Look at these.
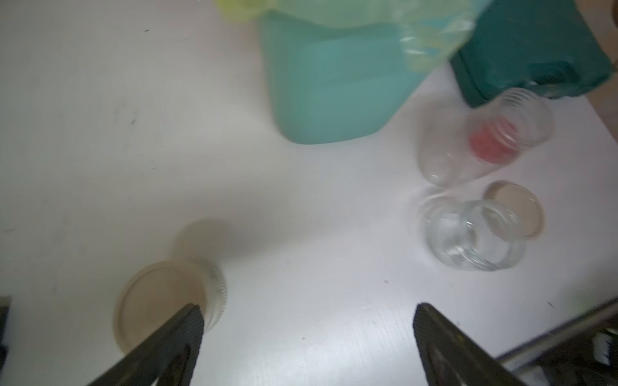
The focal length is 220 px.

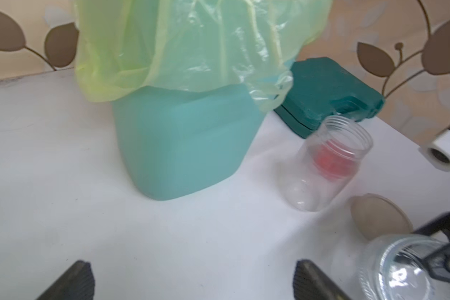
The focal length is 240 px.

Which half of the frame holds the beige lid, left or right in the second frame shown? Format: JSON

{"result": "right"}

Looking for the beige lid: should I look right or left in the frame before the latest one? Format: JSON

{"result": "left"}

